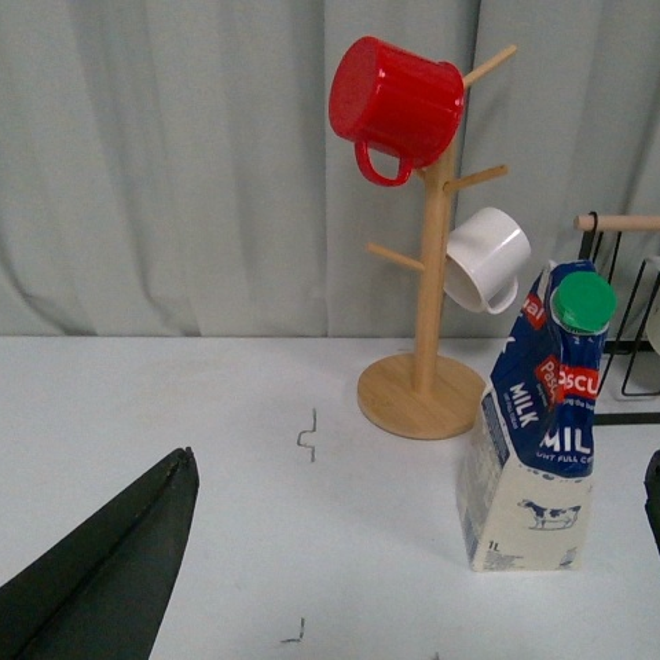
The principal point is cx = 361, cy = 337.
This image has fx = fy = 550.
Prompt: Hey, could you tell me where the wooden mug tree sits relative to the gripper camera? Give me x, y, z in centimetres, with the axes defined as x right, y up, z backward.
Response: (5.6, -5.2, -50.9)

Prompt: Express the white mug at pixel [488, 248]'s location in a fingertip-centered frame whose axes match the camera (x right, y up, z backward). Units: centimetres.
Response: (9.5, 9.5, -34.7)

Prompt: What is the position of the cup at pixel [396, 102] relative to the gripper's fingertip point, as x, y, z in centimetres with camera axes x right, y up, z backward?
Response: (1.3, 16.6, -23.4)

